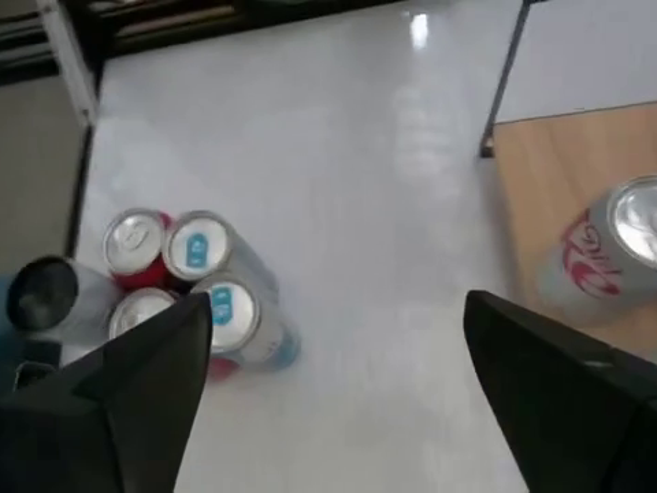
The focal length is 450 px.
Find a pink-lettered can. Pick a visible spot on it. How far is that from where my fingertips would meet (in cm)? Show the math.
Where the fingertips would meet: at (338, 321), depth ~ 10.9 cm
Pink-lettered can: at (638, 252), depth ~ 21.8 cm
Forward = object depth - fingertip depth = 21.8 - 10.9 = 10.9 cm
Right of the fingertips ~ 16.0 cm
Down from the fingertips ~ -1.5 cm
Straight-line distance = sqrt(forward**2 + right**2 + down**2) = sqrt(10.9**2 + 16.0**2 + (-1.5)**2) = 19.4 cm
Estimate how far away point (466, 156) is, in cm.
43.7
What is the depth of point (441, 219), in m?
0.420
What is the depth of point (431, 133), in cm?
45.4
